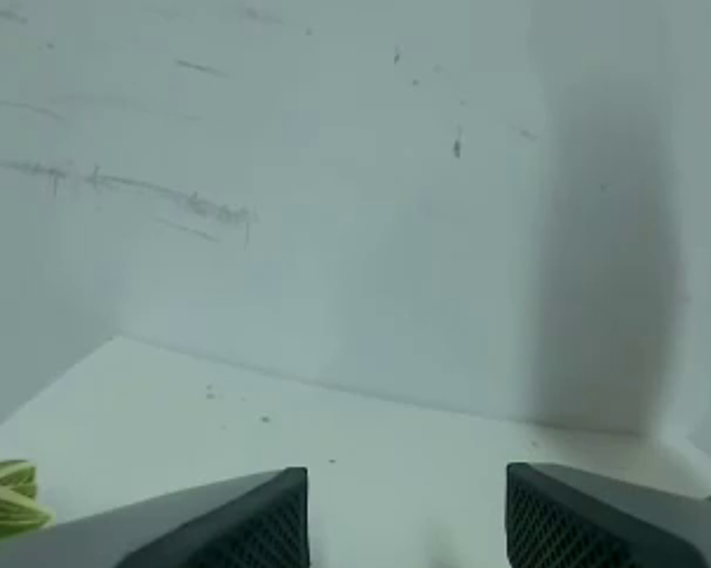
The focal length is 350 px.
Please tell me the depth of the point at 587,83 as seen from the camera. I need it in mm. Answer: about 281 mm
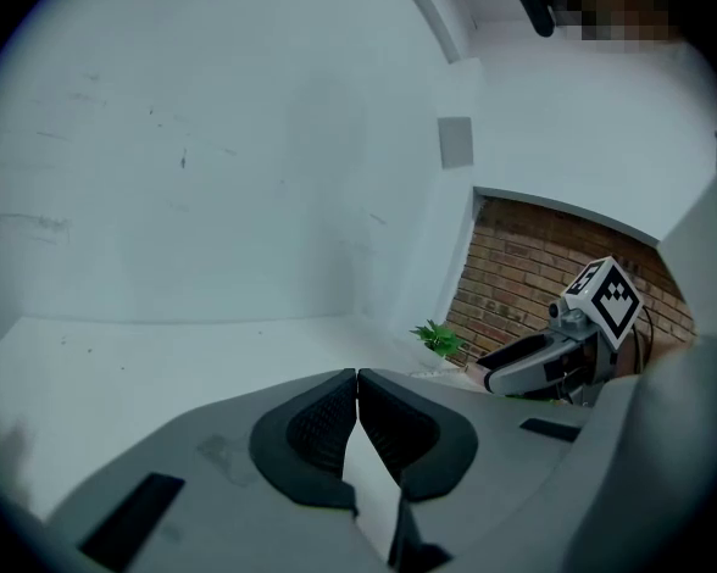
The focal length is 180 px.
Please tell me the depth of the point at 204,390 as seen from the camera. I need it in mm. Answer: about 154 mm
